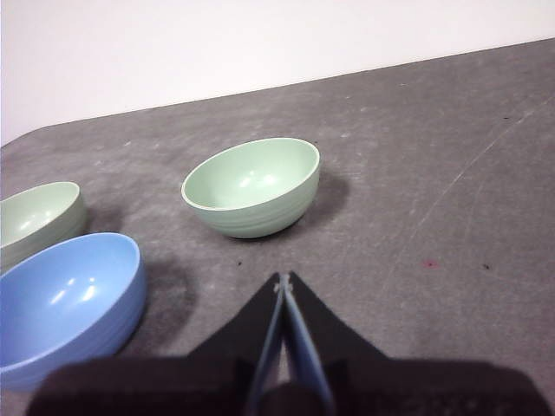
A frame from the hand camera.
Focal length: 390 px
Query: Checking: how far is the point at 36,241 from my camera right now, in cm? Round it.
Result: I'd say 38 cm.
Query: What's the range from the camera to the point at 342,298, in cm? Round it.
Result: Its depth is about 29 cm.
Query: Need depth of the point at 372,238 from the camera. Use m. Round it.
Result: About 0.34 m.
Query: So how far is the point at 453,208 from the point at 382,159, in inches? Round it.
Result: My estimate is 5 in.
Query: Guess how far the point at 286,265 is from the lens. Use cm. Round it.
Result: Somewhere near 33 cm.
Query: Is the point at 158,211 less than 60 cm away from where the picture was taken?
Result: Yes.
